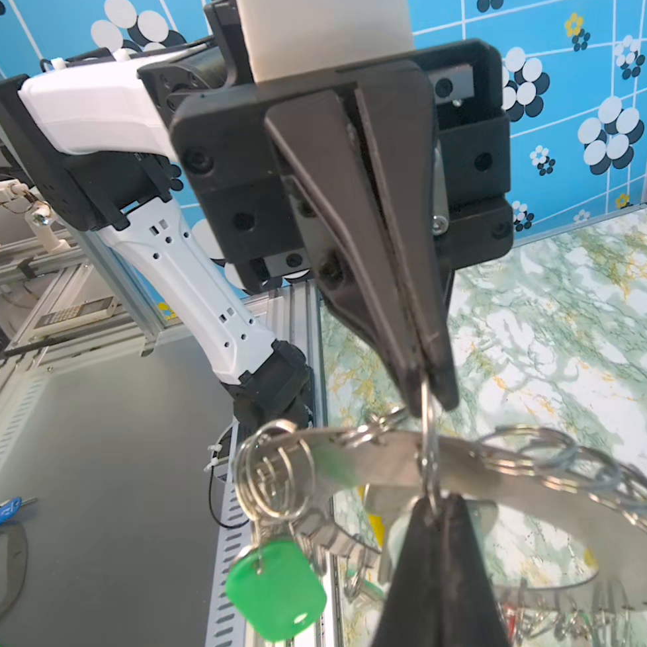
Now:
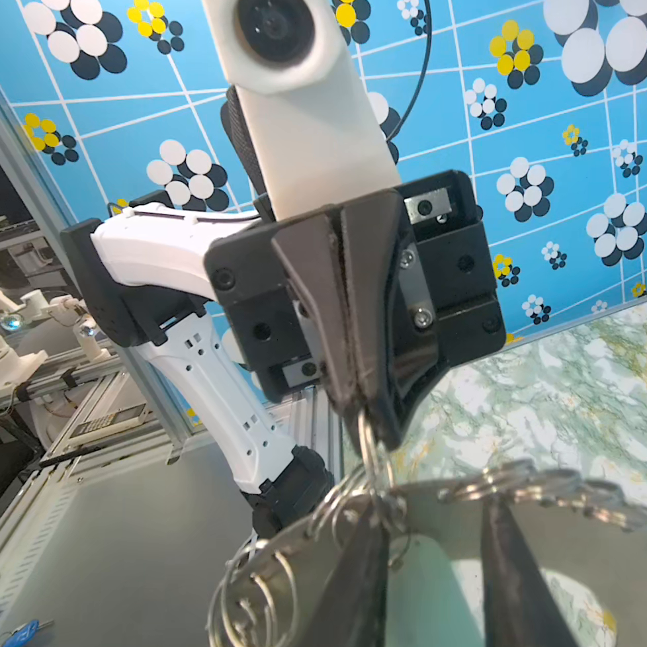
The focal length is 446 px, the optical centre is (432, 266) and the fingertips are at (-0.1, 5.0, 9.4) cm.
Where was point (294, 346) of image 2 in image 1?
[280, 237]
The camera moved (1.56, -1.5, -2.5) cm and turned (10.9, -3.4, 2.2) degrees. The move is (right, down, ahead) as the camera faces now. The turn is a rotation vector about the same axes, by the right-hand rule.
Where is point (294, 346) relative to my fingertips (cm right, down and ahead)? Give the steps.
Same point in image 1: (280, 237)
Lens distortion: small, but non-square pixels can throw off triangulation
Depth by eye ≈ 17.7 cm
Right of the camera ≈ -5.5 cm
Down from the camera ≈ 3.0 cm
From the fingertips = (right, down, depth) − fingertips = (-5.5, 3.0, 17.7) − (-0.1, 5.0, 9.4) = (-5.4, -2.0, 8.3) cm
If I closed now, would that point be between the fingertips? no
